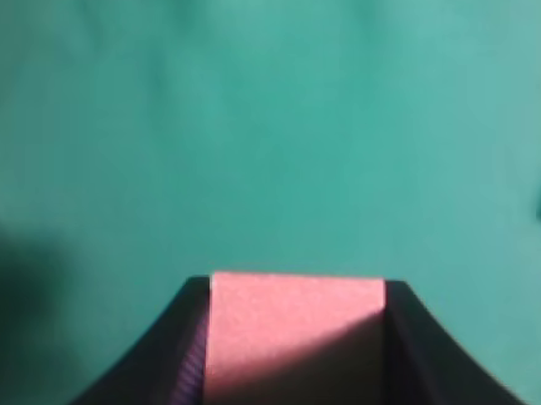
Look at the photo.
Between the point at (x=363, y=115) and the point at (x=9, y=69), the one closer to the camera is the point at (x=363, y=115).
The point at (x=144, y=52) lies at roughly 30 cm from the camera.
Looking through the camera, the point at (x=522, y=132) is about 25 cm away.
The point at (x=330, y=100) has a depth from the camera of 27 cm.
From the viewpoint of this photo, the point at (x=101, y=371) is 28 cm away.
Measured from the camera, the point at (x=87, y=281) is 29 cm away.
